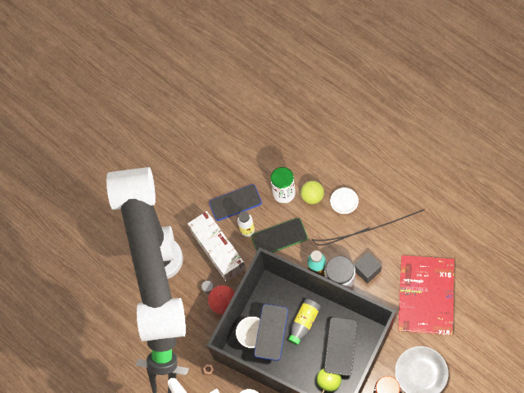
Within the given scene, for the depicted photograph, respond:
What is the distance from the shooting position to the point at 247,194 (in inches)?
106.70

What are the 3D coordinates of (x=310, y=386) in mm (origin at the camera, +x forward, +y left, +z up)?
(2490, -132, -515)

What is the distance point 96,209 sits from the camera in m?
2.735

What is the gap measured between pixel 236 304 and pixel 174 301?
288 mm

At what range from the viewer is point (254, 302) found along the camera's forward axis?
8.497ft

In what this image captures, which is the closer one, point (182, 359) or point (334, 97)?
point (182, 359)

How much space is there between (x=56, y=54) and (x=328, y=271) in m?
1.171

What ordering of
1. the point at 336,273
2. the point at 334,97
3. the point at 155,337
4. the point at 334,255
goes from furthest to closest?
the point at 334,97, the point at 334,255, the point at 336,273, the point at 155,337

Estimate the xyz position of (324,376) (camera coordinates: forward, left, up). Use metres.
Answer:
(2.435, -0.166, -0.476)

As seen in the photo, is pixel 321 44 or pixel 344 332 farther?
pixel 321 44

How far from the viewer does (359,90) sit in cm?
282.4

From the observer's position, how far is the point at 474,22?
288.6cm

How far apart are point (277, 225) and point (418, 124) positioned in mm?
531

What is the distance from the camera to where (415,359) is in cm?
249.6

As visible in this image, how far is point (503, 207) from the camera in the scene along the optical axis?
2.648 m

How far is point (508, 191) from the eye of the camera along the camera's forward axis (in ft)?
8.747

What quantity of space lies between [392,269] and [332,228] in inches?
8.20
